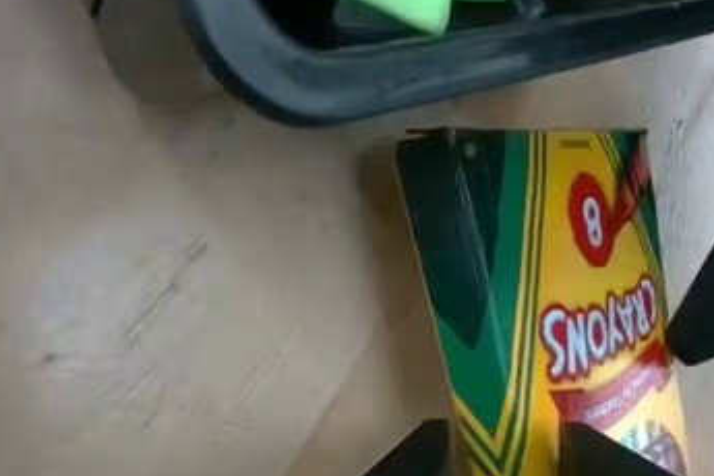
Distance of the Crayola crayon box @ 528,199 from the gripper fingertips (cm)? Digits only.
4.2

